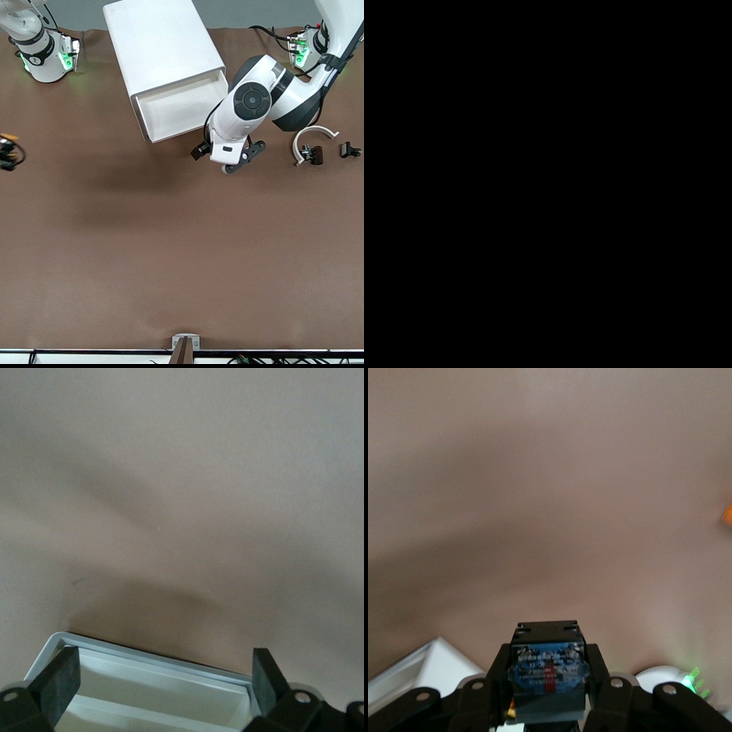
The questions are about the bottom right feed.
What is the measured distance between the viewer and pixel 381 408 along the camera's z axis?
405mm

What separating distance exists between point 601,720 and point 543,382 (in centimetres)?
41.7

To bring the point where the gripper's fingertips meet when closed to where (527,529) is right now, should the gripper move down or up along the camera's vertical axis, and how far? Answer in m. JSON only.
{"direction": "up", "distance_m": 0.095}

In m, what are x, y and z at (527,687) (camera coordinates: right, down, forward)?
(-0.010, 0.062, 0.133)

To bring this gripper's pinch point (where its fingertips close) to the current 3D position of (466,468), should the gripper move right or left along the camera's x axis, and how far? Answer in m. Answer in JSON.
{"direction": "left", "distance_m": 0.124}

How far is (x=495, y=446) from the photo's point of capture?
1.416 ft

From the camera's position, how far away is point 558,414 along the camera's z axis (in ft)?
1.360

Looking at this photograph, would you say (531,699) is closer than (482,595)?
Yes

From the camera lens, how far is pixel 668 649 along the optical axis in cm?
64.3

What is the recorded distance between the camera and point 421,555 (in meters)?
0.507

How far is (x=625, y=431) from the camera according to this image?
429 mm

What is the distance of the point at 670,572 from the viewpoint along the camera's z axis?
548 millimetres

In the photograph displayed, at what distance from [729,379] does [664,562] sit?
0.301m

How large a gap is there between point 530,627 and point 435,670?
465mm

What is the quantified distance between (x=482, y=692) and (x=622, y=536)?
1.413ft

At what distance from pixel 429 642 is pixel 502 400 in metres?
0.459

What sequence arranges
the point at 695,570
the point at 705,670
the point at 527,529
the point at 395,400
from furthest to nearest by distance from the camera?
the point at 705,670
the point at 695,570
the point at 527,529
the point at 395,400

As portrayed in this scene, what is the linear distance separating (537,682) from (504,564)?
1.304 ft

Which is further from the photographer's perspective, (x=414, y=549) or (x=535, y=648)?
(x=414, y=549)

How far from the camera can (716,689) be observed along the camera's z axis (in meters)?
0.721

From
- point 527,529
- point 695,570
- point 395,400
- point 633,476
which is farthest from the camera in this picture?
point 695,570

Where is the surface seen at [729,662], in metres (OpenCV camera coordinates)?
(0.436, 0.273, 0.676)

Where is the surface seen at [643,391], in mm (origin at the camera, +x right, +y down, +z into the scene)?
(132, -224, 405)

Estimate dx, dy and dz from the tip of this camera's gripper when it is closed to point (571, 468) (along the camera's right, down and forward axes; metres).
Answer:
(0.033, -0.186, 0.287)

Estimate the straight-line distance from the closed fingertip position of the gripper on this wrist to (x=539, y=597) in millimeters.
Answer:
396

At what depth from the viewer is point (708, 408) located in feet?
1.368

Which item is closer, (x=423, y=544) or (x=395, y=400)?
(x=395, y=400)
